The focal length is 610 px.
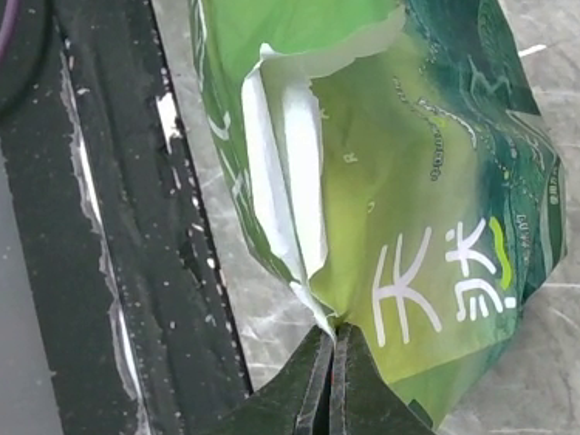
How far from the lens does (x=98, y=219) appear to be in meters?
0.383

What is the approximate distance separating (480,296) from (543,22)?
22.1 cm

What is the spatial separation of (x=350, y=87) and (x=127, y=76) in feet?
0.941

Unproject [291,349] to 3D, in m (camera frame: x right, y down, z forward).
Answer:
(0.001, 0.074, 0.338)

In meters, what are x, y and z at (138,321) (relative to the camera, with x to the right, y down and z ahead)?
(-0.088, 0.061, 0.364)

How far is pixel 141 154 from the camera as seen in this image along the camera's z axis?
1.266 ft

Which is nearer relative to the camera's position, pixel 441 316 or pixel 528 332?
pixel 441 316

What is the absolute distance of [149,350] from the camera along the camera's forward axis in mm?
359

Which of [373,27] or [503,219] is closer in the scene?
[373,27]

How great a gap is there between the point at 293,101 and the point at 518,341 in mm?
237

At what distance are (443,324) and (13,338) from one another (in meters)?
0.305

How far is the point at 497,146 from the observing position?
184 mm

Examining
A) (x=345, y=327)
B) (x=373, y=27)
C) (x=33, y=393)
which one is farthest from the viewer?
(x=33, y=393)

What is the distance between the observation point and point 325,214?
12.8cm

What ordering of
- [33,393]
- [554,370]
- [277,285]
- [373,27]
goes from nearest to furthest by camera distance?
[373,27] < [554,370] < [277,285] < [33,393]

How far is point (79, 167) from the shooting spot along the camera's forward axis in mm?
392

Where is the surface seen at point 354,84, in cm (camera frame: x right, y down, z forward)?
(1.5, -3.1, 14.3)

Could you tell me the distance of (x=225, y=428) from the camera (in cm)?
8.5

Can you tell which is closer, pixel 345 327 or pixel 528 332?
pixel 345 327

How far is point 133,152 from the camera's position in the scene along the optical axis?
1.271 ft

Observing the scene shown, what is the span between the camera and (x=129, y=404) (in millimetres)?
354

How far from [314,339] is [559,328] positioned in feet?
0.721

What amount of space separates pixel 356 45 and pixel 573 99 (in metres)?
0.257
